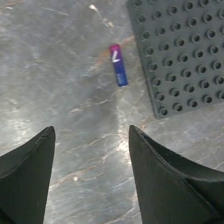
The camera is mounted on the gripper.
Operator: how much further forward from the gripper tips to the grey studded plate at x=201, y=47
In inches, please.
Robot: About 4.1 in along the axis.
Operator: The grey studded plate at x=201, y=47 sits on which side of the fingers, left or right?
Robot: For the grey studded plate at x=201, y=47, it's right.
